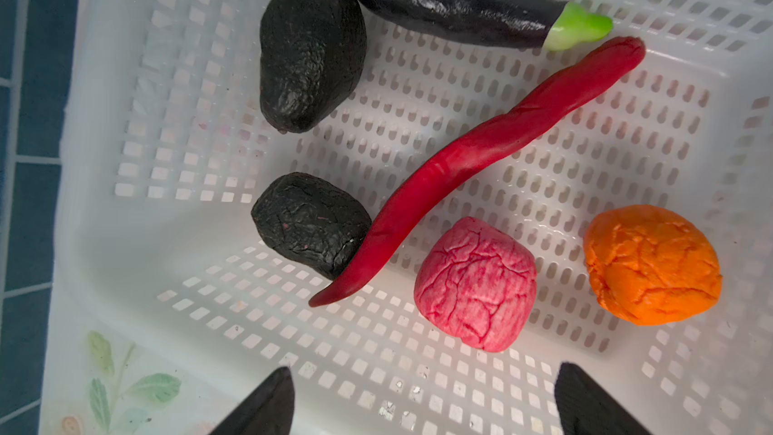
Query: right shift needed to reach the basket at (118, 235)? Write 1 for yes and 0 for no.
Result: 0
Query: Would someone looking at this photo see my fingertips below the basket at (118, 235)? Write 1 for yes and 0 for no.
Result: 1
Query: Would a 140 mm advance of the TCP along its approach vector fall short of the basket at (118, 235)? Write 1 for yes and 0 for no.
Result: 0
